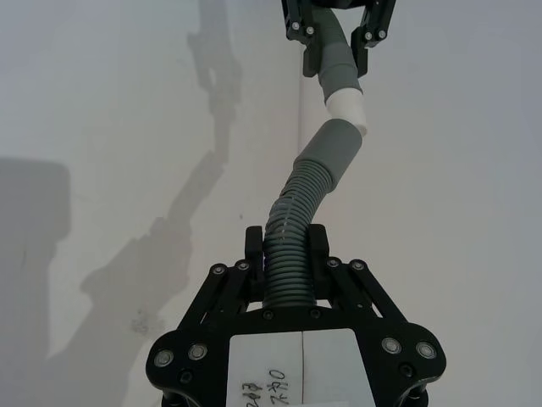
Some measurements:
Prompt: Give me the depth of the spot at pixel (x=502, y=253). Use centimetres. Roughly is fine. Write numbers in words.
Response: forty-one centimetres

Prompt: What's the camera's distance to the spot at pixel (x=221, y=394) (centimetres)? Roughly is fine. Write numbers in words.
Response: nine centimetres

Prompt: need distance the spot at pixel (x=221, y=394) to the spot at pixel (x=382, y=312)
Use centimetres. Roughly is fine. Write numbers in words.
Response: seven centimetres

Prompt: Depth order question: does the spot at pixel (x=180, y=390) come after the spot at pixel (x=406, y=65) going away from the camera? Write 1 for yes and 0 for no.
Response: 0

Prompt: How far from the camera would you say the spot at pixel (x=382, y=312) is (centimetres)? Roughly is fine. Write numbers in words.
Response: twelve centimetres

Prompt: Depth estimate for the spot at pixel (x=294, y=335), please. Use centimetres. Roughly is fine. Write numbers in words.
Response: ten centimetres

